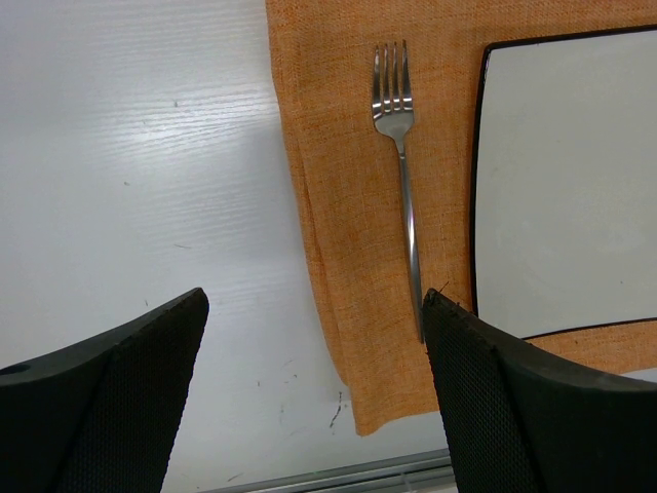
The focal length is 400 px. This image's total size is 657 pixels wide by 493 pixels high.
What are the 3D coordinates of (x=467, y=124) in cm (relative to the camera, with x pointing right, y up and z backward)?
(9.3, 8.4, -26.8)

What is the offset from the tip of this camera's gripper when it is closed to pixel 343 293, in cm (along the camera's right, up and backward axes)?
(1.7, -1.4, -13.6)

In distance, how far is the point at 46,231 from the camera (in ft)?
0.919

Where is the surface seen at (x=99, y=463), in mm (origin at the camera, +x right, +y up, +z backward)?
(-47, -44, -82)

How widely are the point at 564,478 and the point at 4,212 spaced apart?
13.36 inches

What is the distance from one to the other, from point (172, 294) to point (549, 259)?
28.5cm

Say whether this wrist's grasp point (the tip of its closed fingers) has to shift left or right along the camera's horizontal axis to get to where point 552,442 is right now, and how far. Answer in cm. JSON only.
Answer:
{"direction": "right", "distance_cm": 4.2}

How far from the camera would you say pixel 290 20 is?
8.90 inches

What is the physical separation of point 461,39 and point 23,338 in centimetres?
38.0

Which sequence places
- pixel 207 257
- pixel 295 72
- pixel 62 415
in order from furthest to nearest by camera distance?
1. pixel 207 257
2. pixel 295 72
3. pixel 62 415

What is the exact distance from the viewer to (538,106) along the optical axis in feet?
0.852

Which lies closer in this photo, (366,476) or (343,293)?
(343,293)

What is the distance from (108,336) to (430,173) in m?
0.230

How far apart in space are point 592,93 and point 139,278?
338 mm

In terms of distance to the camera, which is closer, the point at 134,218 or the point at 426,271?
the point at 134,218

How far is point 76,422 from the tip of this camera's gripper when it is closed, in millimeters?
87

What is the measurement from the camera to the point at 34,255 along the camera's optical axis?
28.5 cm

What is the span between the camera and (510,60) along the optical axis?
0.247m

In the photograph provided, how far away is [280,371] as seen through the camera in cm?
33.8

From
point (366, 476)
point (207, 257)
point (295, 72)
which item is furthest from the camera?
point (366, 476)

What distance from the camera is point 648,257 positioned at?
0.308 metres

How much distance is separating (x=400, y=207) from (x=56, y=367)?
9.34 inches

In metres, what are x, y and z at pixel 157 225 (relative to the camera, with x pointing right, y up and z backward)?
(-0.121, 0.018, -0.285)

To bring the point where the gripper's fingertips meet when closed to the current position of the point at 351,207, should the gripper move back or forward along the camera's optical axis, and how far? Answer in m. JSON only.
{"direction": "forward", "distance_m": 0.129}

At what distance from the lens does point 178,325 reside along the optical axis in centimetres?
12.3

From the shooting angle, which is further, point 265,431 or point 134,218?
point 265,431

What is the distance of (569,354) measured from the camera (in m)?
0.334
